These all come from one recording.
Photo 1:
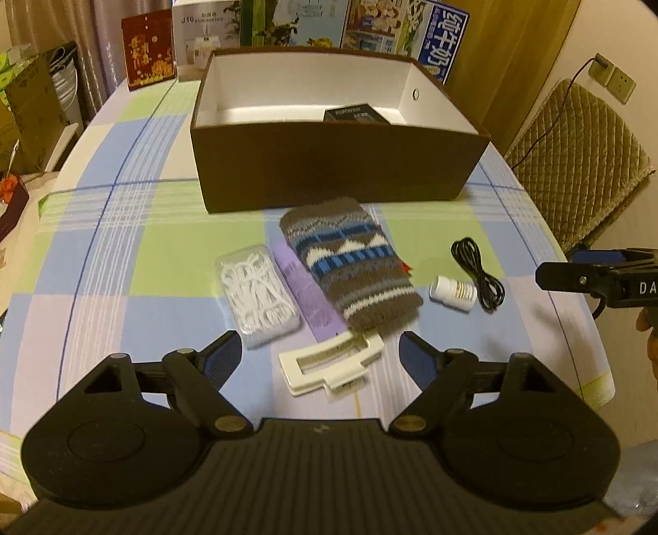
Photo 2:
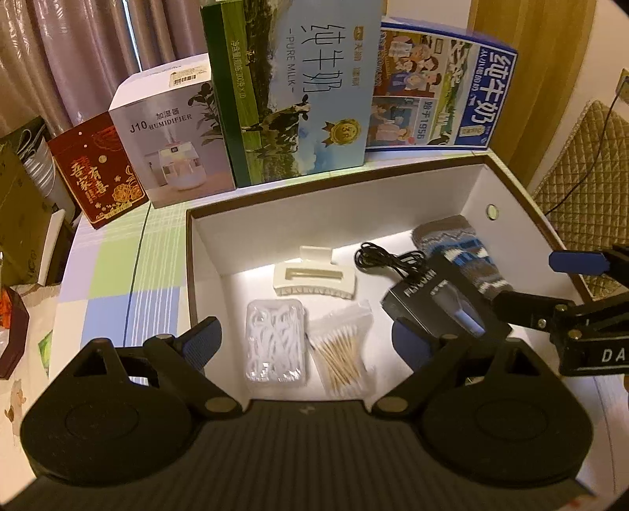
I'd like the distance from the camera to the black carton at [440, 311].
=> Looks like 0.259 m.
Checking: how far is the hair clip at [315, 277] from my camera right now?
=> The hair clip at [315, 277] sits about 0.312 m away.
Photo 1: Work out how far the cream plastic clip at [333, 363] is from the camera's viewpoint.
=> Roughly 0.260 m.
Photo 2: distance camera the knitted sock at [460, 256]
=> It's about 0.300 m away.
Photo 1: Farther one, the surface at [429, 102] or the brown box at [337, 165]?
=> The more distant is the surface at [429, 102].
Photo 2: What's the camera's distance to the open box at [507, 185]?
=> Close to 0.271 m.
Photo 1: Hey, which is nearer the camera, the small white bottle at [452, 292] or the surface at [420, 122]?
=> The small white bottle at [452, 292] is in front.
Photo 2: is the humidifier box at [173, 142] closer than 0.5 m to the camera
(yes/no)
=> yes
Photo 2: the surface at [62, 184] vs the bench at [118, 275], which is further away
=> I'd go with the surface at [62, 184].
